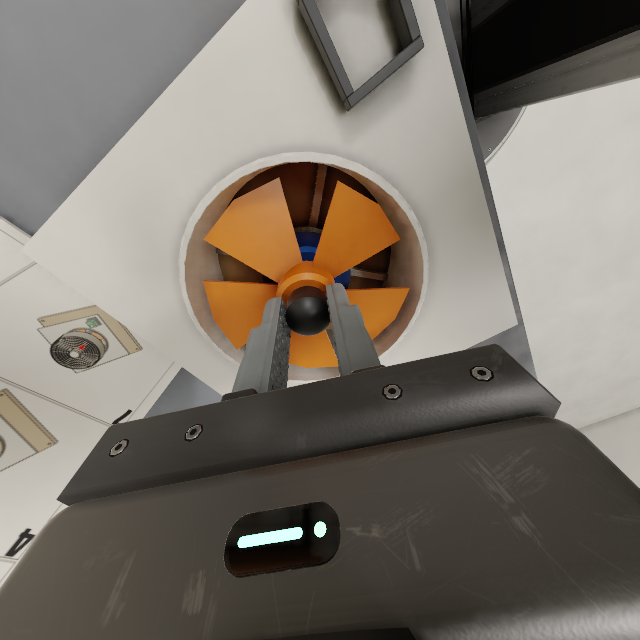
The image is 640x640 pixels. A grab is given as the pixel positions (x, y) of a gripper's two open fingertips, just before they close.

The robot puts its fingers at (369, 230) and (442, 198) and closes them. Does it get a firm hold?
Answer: No

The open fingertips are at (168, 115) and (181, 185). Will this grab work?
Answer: No

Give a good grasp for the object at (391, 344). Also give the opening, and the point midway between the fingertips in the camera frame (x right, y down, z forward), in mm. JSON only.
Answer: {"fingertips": [[277, 113], [321, 201]], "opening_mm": 42, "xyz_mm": [-9, -80, 125]}

